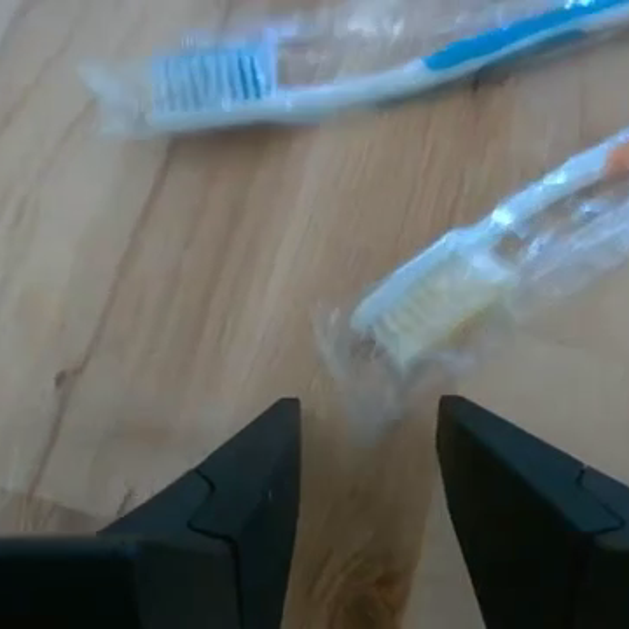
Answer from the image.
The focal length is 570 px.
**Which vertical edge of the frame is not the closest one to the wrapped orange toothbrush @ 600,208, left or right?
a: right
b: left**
b

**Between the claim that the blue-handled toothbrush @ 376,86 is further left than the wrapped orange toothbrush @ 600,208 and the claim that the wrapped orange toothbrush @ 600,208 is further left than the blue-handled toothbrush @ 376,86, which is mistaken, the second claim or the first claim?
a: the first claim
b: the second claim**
b

